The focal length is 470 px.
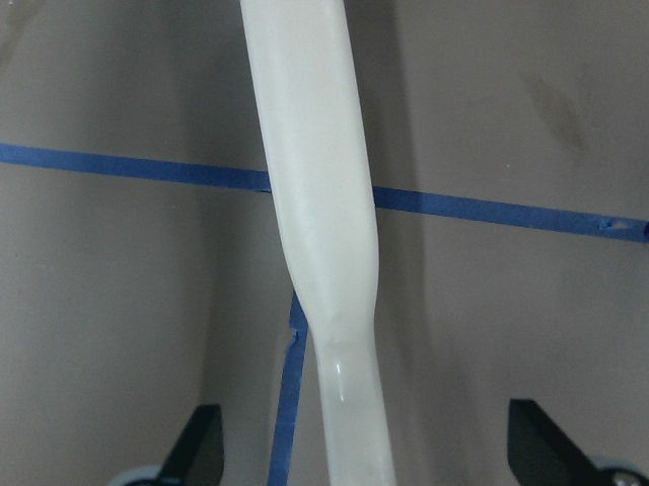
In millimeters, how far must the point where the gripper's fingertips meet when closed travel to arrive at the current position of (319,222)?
70

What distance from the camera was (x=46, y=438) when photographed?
0.829 ft

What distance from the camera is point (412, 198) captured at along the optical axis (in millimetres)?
223

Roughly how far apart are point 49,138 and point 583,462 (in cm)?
26.9

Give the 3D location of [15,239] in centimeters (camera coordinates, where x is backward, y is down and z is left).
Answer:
(-25.0, 0.0, 16.9)

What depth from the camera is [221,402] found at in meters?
0.240

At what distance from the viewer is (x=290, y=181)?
17.6cm

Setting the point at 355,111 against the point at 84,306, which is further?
the point at 84,306

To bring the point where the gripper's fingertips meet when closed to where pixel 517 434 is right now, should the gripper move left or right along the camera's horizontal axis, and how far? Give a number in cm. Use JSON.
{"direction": "right", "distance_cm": 4.4}

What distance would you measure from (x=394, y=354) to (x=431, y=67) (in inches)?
5.45

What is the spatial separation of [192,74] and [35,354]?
17.1cm

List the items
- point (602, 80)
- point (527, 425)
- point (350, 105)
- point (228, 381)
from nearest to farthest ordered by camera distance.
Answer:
point (527, 425), point (350, 105), point (602, 80), point (228, 381)

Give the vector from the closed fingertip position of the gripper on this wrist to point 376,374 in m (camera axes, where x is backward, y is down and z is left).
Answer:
(-0.025, -0.007, -0.007)

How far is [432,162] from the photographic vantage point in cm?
22.2

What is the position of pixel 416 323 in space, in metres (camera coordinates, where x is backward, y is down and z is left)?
(-0.227, 0.041, -0.041)

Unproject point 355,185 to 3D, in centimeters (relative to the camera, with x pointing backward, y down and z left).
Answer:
(-17.5, -2.0, -0.9)

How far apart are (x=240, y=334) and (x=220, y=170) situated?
0.273ft

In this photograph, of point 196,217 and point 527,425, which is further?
point 196,217

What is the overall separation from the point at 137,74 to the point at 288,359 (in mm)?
163

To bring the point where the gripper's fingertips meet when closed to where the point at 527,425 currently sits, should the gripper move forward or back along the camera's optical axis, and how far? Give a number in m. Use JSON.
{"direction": "back", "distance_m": 0.029}

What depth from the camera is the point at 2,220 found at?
250 mm

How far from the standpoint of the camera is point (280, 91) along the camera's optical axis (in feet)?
0.572

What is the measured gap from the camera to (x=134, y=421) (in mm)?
246

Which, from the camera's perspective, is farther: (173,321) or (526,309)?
(173,321)

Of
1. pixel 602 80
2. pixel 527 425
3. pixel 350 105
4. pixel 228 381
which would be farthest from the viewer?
pixel 228 381

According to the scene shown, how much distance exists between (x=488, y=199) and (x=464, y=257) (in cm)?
2.9

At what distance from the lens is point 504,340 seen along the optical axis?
8.76 inches
